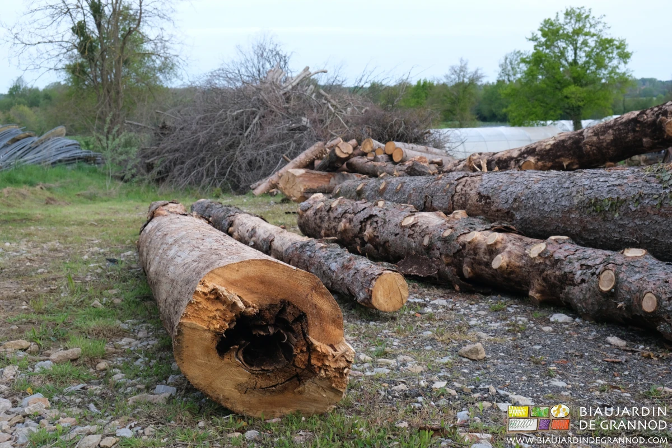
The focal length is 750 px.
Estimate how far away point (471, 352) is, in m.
4.179
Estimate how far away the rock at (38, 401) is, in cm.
354.5
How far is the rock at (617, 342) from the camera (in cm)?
443.5
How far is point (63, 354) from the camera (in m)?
4.140
